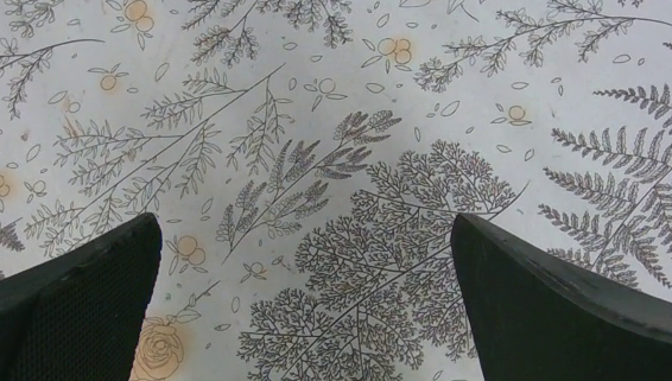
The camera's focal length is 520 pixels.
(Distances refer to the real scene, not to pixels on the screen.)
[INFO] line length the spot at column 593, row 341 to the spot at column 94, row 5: 28 centimeters
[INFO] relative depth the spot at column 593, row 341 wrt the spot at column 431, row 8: -18 centimeters
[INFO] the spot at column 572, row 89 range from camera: 26 centimeters
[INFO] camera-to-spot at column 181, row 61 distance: 26 centimeters
